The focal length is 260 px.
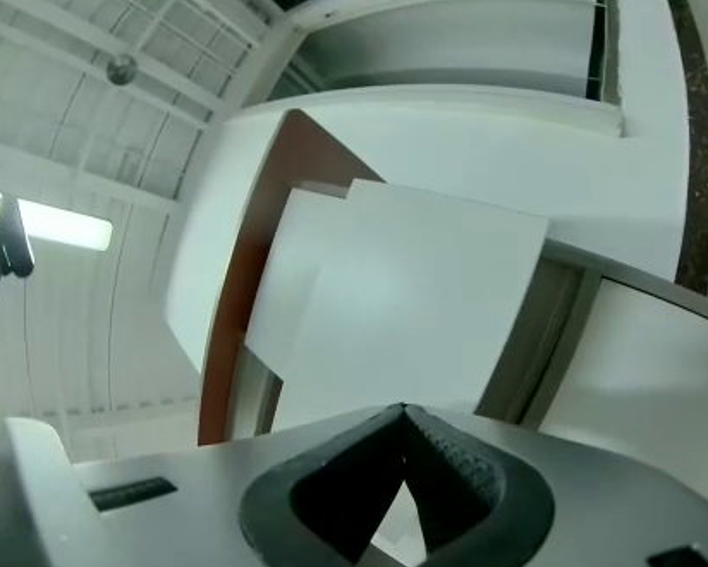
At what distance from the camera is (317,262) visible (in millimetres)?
256

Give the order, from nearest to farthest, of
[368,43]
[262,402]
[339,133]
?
[262,402] → [339,133] → [368,43]

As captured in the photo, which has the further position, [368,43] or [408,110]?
[368,43]

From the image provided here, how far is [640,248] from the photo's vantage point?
0.341 metres

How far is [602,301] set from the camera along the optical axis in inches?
5.09

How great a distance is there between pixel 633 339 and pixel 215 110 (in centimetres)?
254.2

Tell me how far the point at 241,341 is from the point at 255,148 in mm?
1215

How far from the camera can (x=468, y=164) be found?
1.959ft

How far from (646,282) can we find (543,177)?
20.21 inches

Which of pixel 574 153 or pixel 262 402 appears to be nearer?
pixel 262 402

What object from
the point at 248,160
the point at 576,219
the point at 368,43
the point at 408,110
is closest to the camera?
the point at 576,219

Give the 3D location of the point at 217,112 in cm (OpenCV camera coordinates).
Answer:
(-110.7, -129.4, 174.8)

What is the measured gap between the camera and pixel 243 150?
1.312 meters

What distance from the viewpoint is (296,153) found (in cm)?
31.7

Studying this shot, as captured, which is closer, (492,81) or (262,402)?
(262,402)

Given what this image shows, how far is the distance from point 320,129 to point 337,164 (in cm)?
5.8

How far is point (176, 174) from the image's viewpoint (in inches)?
75.56

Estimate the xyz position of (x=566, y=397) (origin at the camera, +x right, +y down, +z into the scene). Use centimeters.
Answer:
(14.8, 8.5, 13.8)

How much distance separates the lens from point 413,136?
70.4cm

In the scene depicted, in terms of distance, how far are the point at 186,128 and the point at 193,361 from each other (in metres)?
1.792

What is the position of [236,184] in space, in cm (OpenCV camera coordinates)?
(-61.8, -49.9, 127.8)

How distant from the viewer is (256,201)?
0.306m

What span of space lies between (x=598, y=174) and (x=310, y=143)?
62.2cm
